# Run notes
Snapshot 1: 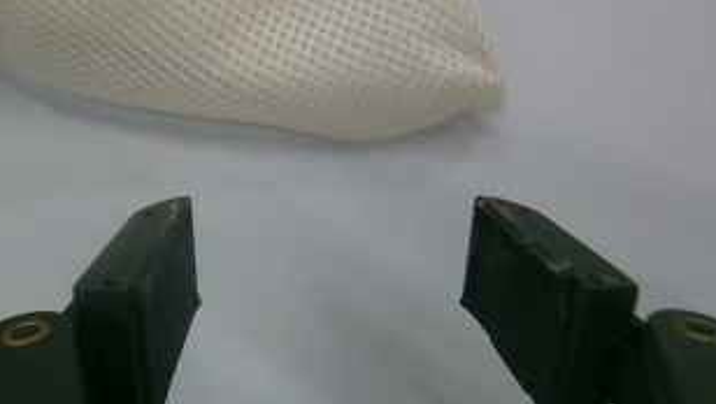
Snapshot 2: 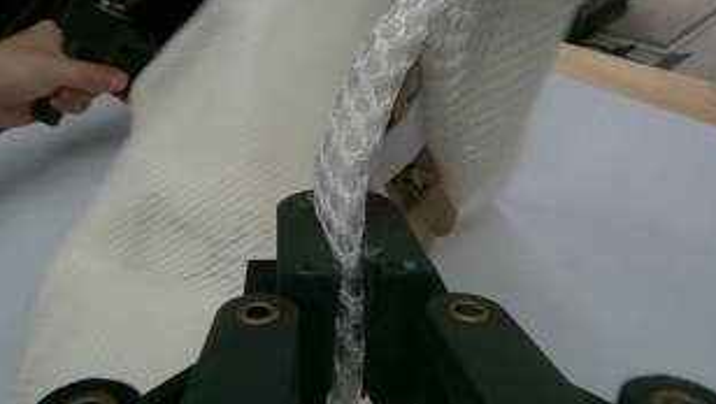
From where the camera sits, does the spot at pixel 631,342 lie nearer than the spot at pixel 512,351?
No

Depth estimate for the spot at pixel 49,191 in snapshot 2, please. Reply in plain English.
The distance between the lens and the spot at pixel 49,191 in snapshot 2 is 42.6 centimetres.

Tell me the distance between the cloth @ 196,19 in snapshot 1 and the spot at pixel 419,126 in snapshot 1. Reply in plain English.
The 3D distance between the cloth @ 196,19 in snapshot 1 and the spot at pixel 419,126 in snapshot 1 comes to 8.9 centimetres.

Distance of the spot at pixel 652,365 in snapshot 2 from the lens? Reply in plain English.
The z-distance from the camera to the spot at pixel 652,365 in snapshot 2 is 23.9 centimetres.

